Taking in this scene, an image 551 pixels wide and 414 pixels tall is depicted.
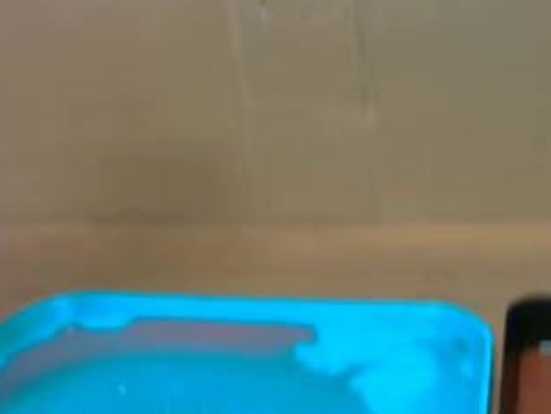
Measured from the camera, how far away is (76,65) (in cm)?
74.2

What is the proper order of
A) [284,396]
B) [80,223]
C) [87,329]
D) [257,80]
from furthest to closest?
1. [80,223]
2. [257,80]
3. [87,329]
4. [284,396]

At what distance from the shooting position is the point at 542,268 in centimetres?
49.2

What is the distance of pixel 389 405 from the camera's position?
363 mm

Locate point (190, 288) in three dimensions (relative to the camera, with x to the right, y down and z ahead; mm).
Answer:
(-78, 79, 581)

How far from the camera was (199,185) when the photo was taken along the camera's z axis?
0.73 meters

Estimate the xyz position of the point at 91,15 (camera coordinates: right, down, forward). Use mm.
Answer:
(-199, -212, 710)

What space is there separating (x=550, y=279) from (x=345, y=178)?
25.7 centimetres

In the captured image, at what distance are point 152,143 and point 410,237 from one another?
1.095ft

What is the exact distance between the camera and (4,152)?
0.84 m

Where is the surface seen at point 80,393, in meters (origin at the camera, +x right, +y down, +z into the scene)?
(-0.138, 0.135, 0.447)

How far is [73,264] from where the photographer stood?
68.5cm

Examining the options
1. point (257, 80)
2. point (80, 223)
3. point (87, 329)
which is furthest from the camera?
point (80, 223)

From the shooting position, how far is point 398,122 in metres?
0.61

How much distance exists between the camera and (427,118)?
1.952 feet

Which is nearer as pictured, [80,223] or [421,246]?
[421,246]

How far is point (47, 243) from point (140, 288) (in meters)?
0.22

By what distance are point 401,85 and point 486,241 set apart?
0.18 metres

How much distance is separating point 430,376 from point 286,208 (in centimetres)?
34.9

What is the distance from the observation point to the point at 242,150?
0.69 m

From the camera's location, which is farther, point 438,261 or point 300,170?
point 300,170

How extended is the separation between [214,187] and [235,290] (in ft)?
0.65

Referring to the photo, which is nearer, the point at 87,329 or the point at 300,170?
the point at 87,329
